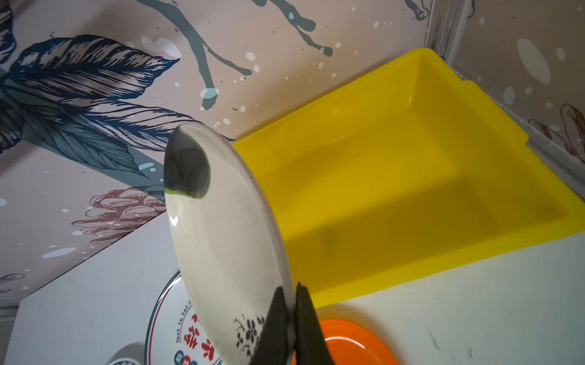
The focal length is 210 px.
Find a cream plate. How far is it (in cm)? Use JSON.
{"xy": [230, 271], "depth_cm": 13.7}
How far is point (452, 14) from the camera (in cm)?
33.6
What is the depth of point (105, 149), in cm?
35.0
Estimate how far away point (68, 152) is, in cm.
33.3
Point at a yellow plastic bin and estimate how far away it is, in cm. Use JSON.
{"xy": [407, 185], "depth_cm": 30.6}
